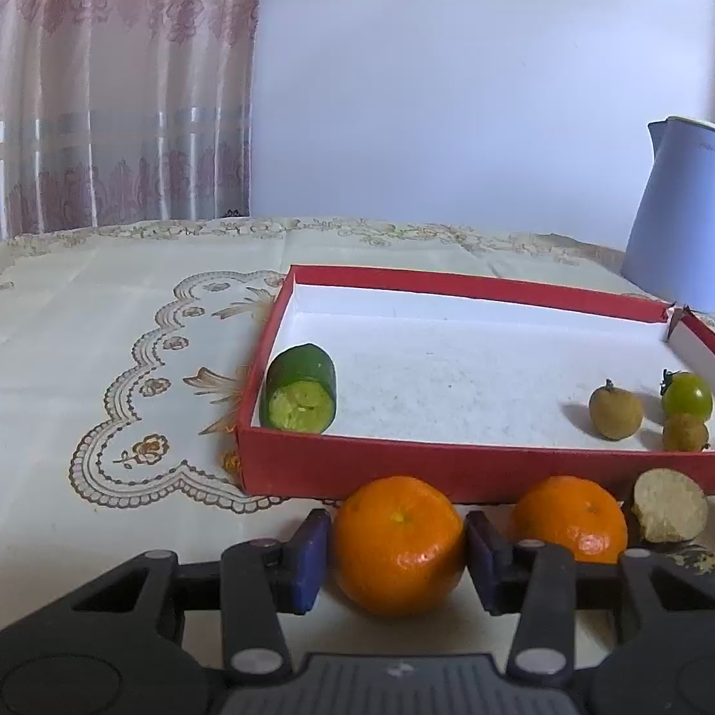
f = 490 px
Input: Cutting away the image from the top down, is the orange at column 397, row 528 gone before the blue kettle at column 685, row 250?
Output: no
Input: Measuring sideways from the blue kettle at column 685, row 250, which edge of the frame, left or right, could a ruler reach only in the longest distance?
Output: left
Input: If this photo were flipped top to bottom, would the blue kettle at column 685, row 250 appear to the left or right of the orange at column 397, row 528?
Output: right
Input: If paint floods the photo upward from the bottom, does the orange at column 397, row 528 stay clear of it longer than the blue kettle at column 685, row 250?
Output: no
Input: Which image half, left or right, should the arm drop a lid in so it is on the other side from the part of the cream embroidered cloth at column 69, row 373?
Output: right
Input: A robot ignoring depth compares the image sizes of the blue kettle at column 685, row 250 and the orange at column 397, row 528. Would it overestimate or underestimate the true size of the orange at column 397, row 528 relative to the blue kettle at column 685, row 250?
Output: overestimate
